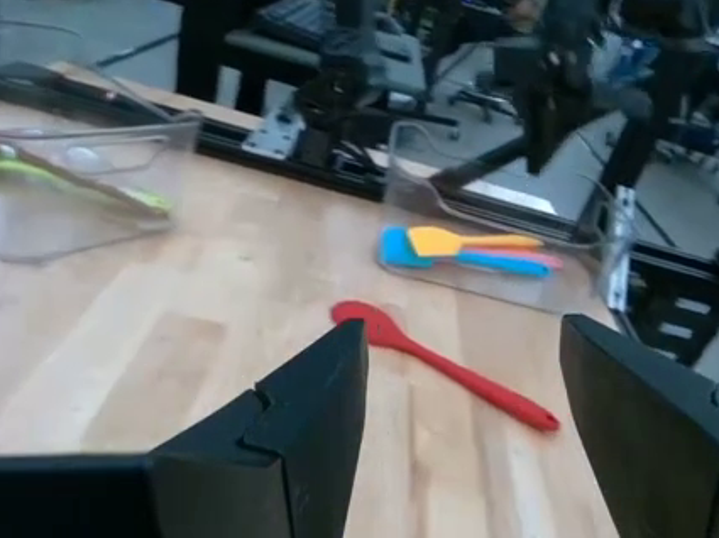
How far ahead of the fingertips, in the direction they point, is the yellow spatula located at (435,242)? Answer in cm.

42.4 cm more.

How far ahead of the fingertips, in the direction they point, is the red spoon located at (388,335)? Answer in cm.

29.4 cm more.

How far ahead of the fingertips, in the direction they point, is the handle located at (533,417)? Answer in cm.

23.7 cm more.

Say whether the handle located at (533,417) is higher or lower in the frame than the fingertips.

The handle located at (533,417) is lower in the frame.

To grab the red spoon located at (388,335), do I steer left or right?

My answer: left.

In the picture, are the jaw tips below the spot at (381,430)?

No.

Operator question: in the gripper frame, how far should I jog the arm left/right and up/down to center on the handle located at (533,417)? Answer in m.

Move 0.081 m to the right and 0.204 m down.

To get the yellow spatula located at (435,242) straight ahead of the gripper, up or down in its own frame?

Shift down.

